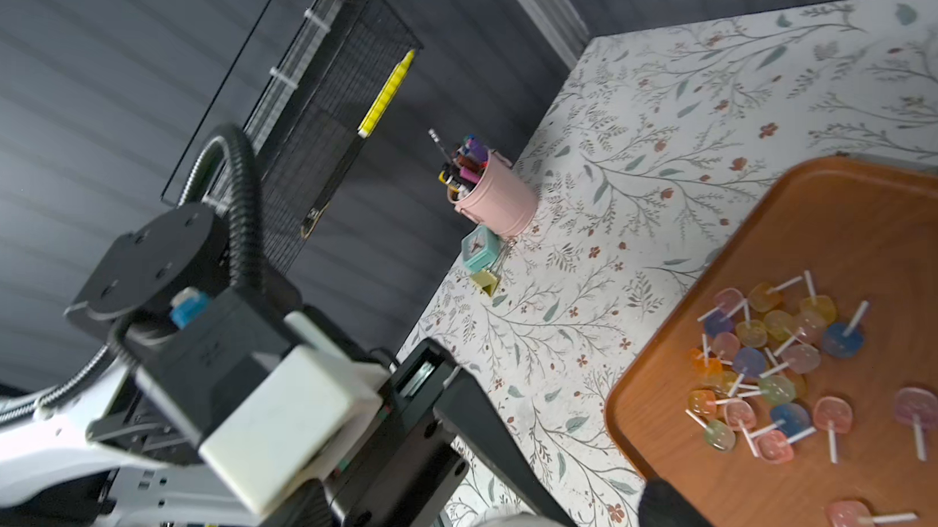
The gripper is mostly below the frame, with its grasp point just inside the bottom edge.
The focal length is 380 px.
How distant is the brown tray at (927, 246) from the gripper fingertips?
36.2 cm

